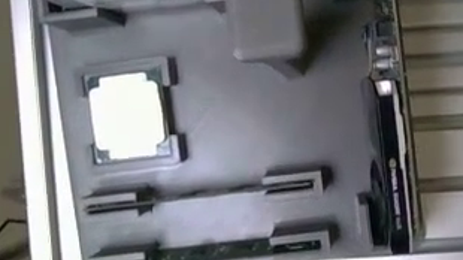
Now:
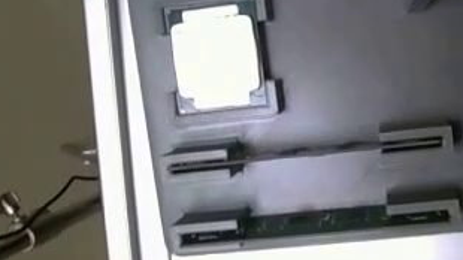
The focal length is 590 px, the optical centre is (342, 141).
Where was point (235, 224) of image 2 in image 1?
[143, 256]
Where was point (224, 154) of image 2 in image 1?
[134, 197]
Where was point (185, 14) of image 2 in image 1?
[102, 80]
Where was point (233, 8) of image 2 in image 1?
[142, 75]
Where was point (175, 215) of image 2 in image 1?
[92, 250]
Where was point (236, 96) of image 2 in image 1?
[145, 148]
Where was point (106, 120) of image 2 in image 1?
[33, 169]
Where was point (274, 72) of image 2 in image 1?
[177, 128]
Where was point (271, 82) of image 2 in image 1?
[174, 136]
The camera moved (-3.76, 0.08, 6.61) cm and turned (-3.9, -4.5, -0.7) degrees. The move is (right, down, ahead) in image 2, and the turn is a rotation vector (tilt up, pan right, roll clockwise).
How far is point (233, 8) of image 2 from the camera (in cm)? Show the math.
Same point in image 1: (142, 75)
Lens distortion: small
Corrected for the turn = (142, 75) rotated by (3.9, 4.5, 0.7) degrees = (192, 34)
Disparity in x = 192 - 233 = -41 px
Pixels from centre = 192 - 342 = -150 px
Depth = (focal length * move right - pixels from centre * move ahead) / disparity = (590 * (-3.76) - (-150) * 6.61) / (-41) = (-2218.4 - (-991.5)) / (-41) = -1226.9 / (-41) = 29.9 cm
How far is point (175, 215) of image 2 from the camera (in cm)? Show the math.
Same point in image 1: (92, 250)
Lens distortion: small
Corrected for the turn = (92, 250) rotated by (3.9, 4.5, 0.7) degrees = (146, 204)
Disparity in x = 146 - 175 = -29 px
Pixels from centre = 146 - 342 = -196 px
Depth = (focal length * move right - pixels from centre * move ahead) / disparity = (590 * (-3.76) - (-196) * 6.61) / (-29) = (-2218.4 - (-1295.56)) / (-29) = -922.84 / (-29) = 31.8 cm
